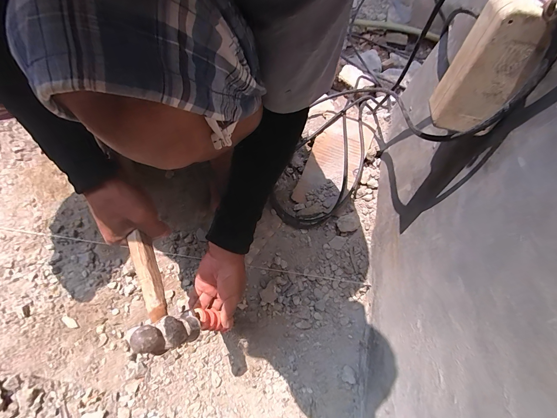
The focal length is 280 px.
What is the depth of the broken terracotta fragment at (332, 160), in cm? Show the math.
Edges: (340, 117), (302, 204)
True size ≈ 21.6 cm
Size in the image = sqrt((340 - 302)^2 + (204 - 117)^2) = 95 px
Distance = focal length * true size / size in the image = 280 * 21.6 / 95 = 63.7 cm
